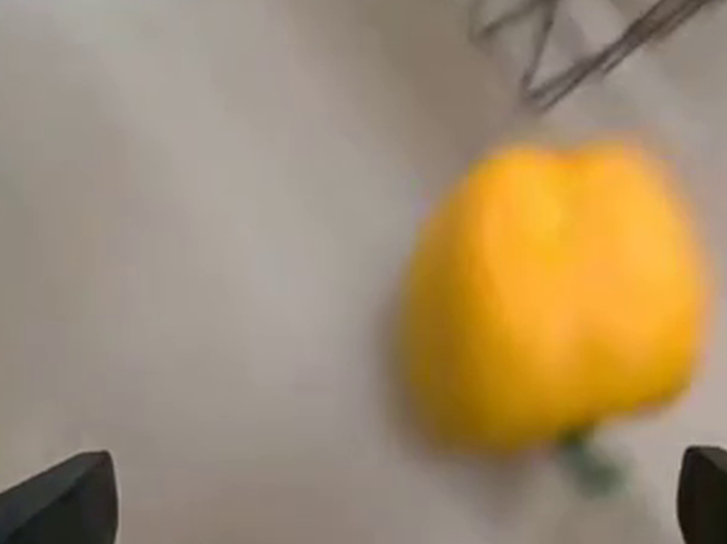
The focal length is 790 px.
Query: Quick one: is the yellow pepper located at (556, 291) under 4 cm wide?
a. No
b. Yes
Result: a
